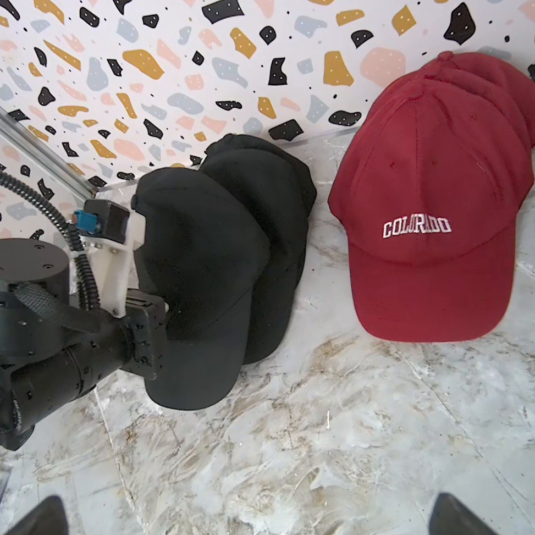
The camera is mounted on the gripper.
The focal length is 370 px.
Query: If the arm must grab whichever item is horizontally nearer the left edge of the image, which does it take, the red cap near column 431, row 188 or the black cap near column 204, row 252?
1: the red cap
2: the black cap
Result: 2
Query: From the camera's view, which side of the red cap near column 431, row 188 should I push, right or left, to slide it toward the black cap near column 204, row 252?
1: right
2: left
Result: 1
